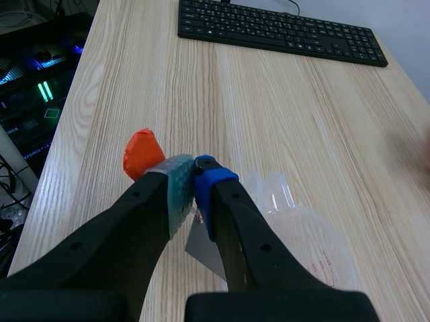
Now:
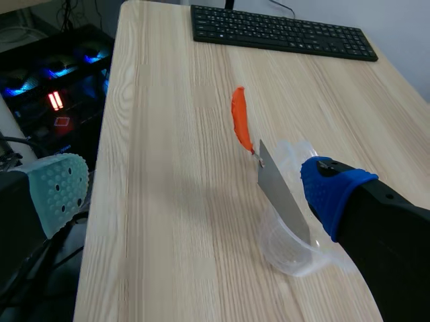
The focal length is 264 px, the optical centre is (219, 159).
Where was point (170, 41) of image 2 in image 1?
[151, 37]
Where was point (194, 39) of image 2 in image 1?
[178, 35]
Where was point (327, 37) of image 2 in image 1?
[331, 38]
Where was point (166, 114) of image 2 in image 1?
[131, 123]
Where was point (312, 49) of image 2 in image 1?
[312, 50]
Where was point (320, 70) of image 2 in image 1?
[319, 75]
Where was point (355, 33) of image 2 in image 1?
[364, 33]
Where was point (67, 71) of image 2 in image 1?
[54, 62]
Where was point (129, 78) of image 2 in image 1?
[96, 78]
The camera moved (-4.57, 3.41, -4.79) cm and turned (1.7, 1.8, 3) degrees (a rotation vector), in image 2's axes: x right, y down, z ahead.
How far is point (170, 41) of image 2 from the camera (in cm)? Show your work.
In image 1: (151, 37)
Lens distortion: small
Corrected for the turn = (151, 37) rotated by (-1.7, -1.8, -3) degrees = (137, 49)
Shift in x = 137 - 170 = -33 px
Pixels from centre = 137 - 219 = -82 px
Depth = (focal length · move right - pixels from centre · move ahead) / shift = (264 · (-4.57) - (-82) · (-4.79)) / (-33) = (-1206.48 - 392.78) / (-33) = -1599.26 / (-33) = 48.5 cm
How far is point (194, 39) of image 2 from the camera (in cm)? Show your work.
In image 1: (178, 35)
Lens distortion: small
Corrected for the turn = (178, 35) rotated by (-1.7, -1.8, -3) degrees = (164, 46)
Shift in x = 164 - 194 = -30 px
Pixels from centre = 164 - 219 = -55 px
Depth = (focal length · move right - pixels from centre · move ahead) / shift = (264 · (-4.57) - (-55) · (-4.79)) / (-30) = (-1206.48 - 263.45) / (-30) = -1469.93 / (-30) = 49.0 cm
